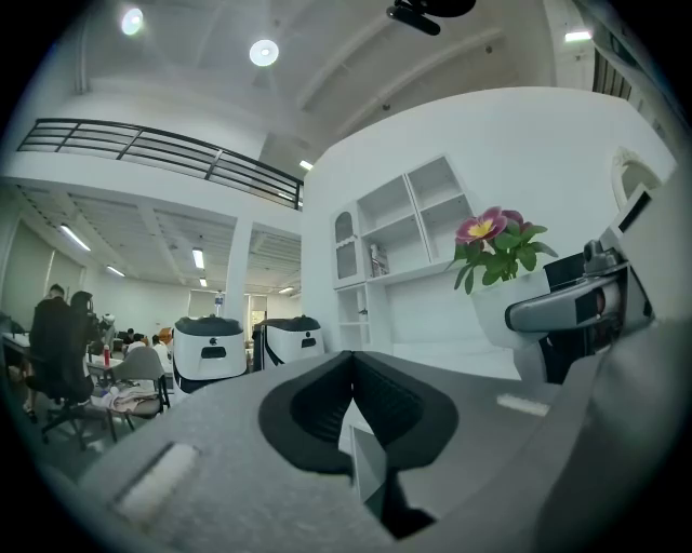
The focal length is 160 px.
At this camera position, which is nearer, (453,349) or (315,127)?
(453,349)

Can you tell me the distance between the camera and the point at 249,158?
1.895m

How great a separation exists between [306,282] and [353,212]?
904 millimetres

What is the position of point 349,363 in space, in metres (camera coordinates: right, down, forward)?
(0.001, 0.057, 0.097)

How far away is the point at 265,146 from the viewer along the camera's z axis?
7.017 ft

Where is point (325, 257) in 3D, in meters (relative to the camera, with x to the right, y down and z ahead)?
(-0.203, -0.160, 1.514)

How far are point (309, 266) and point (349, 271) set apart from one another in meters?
0.683

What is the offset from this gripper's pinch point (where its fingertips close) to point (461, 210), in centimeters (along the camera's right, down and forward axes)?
(57.7, -38.7, 60.4)

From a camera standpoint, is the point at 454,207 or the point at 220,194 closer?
the point at 454,207

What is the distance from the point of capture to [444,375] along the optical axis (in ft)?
0.210

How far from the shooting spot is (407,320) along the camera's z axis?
909 millimetres

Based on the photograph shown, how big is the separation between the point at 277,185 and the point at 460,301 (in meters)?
2.614

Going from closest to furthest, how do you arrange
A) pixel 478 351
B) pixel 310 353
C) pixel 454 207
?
pixel 478 351 < pixel 454 207 < pixel 310 353

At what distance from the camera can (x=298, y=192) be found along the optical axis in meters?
2.310

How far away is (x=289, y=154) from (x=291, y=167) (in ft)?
0.864

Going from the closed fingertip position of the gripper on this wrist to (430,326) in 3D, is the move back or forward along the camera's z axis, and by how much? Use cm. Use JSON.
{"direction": "forward", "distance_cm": 68.1}

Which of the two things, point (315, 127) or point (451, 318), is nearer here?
point (451, 318)

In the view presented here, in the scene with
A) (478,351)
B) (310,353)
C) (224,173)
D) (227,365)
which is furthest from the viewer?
(224,173)

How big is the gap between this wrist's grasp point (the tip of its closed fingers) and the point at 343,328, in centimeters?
108.5

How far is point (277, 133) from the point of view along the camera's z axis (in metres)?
1.975

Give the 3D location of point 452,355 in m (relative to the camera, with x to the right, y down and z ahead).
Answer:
(0.494, 0.385, 0.648)

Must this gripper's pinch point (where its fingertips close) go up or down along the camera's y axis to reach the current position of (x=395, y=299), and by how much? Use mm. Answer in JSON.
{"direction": "down", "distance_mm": 105}

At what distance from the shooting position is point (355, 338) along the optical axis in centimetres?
113.1

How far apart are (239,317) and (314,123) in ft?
9.111

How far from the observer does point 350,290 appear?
114.8cm

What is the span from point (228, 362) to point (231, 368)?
0.166 feet

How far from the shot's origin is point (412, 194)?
0.838 metres
